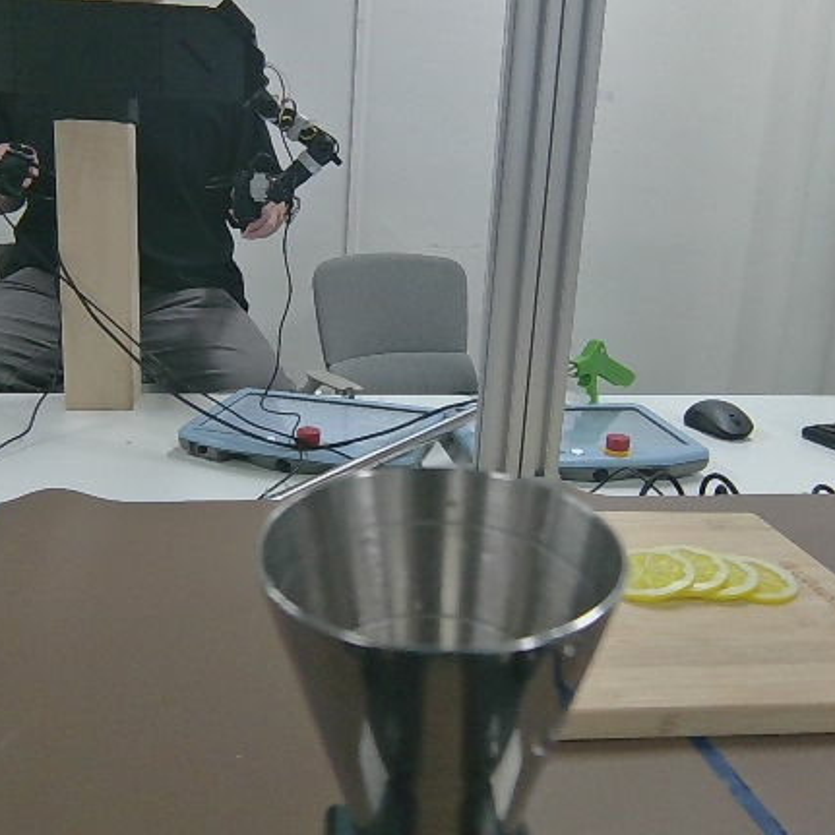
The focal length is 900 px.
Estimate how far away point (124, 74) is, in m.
1.171
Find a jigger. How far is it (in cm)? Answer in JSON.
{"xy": [444, 601], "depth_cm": 21.0}
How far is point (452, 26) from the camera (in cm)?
248.6
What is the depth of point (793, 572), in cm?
57.7
